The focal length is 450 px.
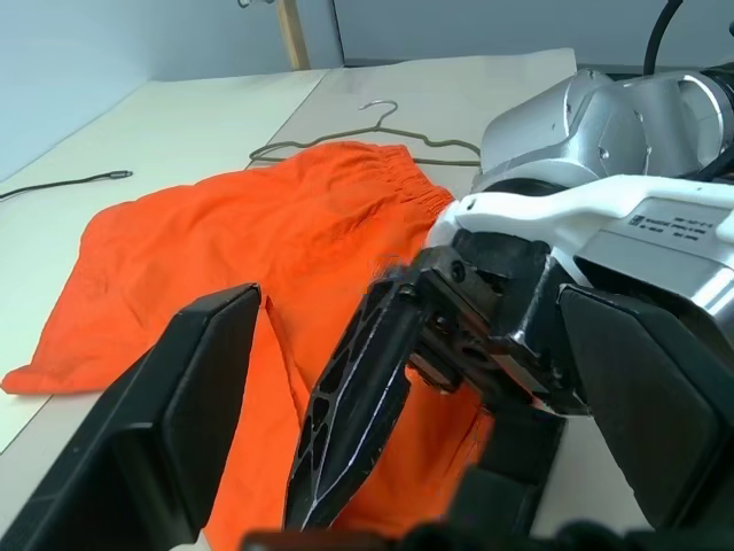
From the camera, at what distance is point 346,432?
116 mm

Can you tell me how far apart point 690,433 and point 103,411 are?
83 mm

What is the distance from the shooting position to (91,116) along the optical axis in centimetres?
77.0

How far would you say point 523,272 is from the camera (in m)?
0.129

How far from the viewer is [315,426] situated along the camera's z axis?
12.4 cm

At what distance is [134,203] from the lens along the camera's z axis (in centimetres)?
49.5

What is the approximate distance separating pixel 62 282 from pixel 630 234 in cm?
48.9

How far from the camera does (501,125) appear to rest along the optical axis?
0.182m

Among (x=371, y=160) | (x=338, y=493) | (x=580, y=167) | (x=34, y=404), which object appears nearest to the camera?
(x=338, y=493)

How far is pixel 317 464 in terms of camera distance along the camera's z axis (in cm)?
11.6

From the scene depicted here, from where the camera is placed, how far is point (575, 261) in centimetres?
12.0

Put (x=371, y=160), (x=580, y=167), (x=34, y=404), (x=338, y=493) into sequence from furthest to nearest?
1. (x=371, y=160)
2. (x=34, y=404)
3. (x=580, y=167)
4. (x=338, y=493)

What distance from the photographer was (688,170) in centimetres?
17.6

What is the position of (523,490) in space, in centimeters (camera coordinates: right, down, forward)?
(5.4, 7.3, 15.2)

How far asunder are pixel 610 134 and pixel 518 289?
7.7 centimetres

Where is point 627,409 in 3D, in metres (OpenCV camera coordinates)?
(0.046, 0.023, 0.079)

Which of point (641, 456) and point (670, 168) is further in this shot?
point (670, 168)

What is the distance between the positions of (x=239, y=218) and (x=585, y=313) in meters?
0.396

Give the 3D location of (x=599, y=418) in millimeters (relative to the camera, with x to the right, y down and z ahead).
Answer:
(47, 28, 89)

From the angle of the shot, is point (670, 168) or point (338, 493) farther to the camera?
point (670, 168)

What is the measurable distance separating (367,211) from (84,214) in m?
0.364

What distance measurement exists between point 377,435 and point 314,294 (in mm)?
224

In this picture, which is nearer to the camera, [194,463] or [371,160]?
[194,463]
